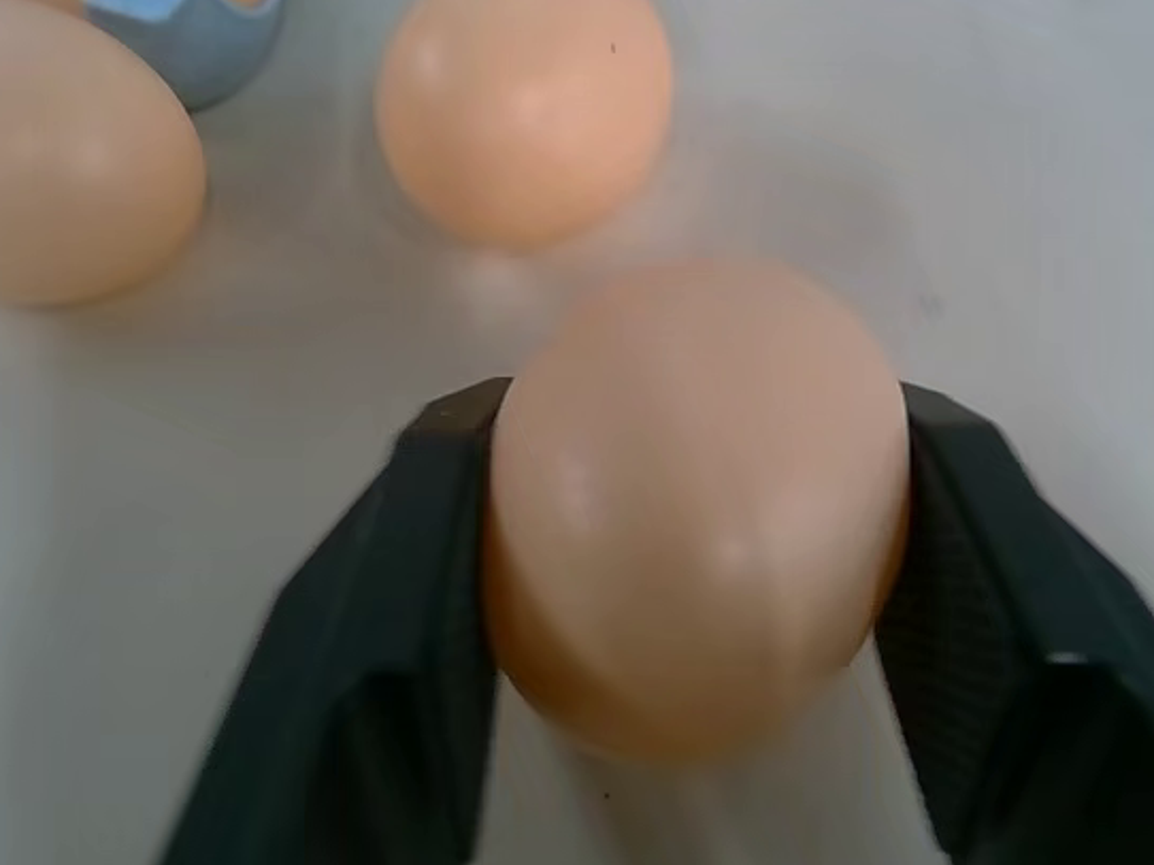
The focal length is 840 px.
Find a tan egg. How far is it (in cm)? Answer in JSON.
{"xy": [699, 482], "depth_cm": 6.6}
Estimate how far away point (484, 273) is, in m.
0.128
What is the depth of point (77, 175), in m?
0.105
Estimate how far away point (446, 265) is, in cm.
12.9
